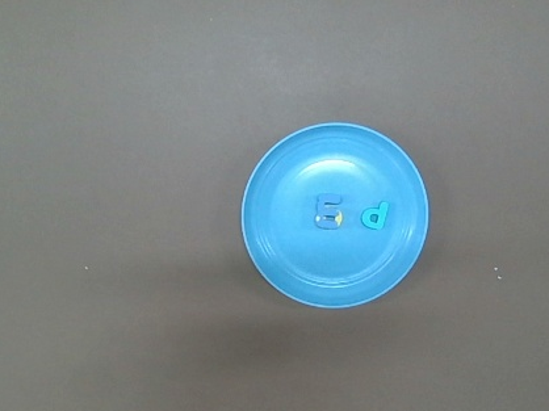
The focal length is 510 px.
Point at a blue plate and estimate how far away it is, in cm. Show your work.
Position in the image: (334, 201)
Opposite edges: (242, 216), (427, 216)
Size in pixels = 427 - 242 = 185 px
True size ≈ 19.6 cm
Depth = focal length · true size / size in pixels = 510 · 19.6 / 185 = 54.0 cm
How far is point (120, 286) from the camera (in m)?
0.574
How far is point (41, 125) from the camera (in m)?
0.544
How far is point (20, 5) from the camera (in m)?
0.524
